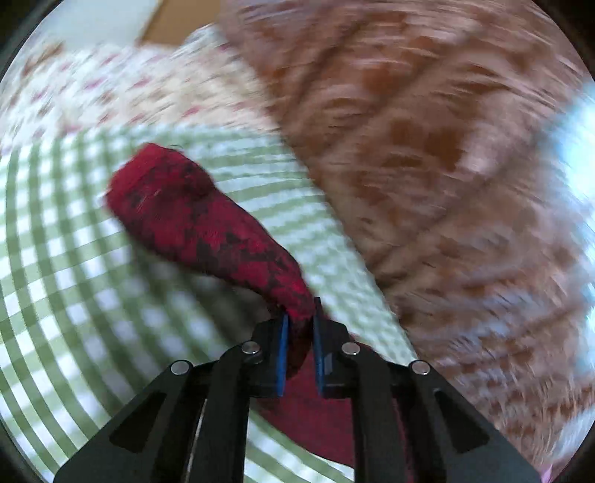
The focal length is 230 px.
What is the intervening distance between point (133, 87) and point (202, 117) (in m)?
0.127

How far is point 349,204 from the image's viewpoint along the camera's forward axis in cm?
31.4

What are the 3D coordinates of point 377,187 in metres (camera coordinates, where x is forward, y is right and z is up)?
(0.274, 0.103, 0.078)

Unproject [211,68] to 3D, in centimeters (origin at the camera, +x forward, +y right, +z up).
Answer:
(33.9, -17.8, 37.4)

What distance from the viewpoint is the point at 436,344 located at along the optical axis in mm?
311

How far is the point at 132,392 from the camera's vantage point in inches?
3.94

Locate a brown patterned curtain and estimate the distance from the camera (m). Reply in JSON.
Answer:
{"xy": [428, 130], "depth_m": 0.199}

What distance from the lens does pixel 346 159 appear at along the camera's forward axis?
0.288 m

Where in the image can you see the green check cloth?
(74, 260)

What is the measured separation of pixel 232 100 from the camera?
32.2 cm

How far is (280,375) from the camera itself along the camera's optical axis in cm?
6.7

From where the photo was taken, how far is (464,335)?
0.262 meters

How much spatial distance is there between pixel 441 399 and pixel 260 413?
14.6 cm

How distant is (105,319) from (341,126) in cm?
32.8

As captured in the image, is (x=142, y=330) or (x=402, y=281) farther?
(x=402, y=281)

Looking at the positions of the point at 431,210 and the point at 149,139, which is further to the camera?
the point at 431,210

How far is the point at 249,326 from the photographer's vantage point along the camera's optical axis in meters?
0.185

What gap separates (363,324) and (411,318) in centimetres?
11.1

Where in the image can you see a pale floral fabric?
[112, 86]

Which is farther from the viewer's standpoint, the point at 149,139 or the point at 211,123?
the point at 211,123
